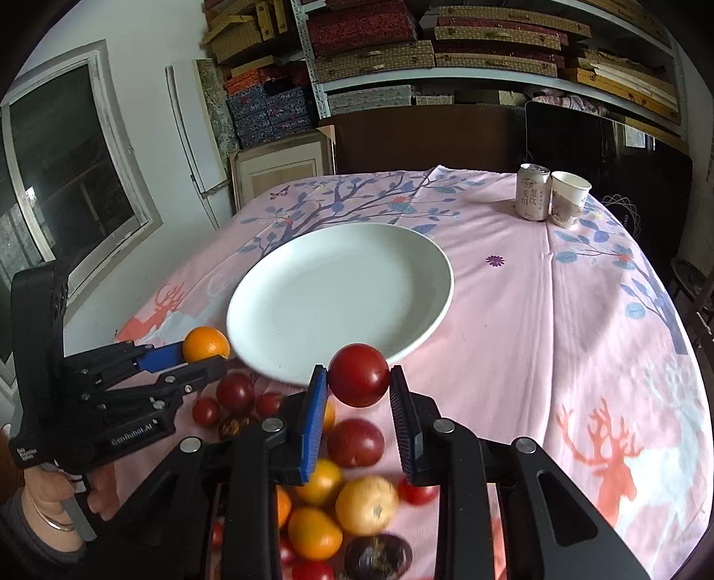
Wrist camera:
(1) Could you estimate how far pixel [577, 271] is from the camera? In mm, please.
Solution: Around 281 millimetres.
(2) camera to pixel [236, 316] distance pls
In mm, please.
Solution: Around 300 millimetres.
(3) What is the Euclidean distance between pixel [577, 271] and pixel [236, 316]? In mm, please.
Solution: Around 439 millimetres.
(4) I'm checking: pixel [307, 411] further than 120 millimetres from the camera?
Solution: No.
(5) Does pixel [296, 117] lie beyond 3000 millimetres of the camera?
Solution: No.
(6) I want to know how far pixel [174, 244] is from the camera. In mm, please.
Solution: Around 1200 millimetres.
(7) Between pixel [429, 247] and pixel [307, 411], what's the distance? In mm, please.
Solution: Around 271 millimetres.
